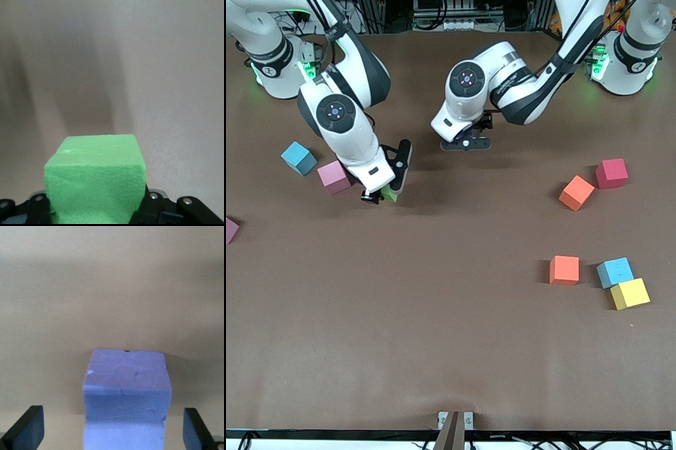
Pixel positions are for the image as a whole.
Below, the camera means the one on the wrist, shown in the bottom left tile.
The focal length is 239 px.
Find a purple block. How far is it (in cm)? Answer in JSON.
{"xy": [127, 389], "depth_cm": 15.5}
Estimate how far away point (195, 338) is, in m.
0.20
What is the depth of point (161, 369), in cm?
18.0
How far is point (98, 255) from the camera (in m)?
0.17
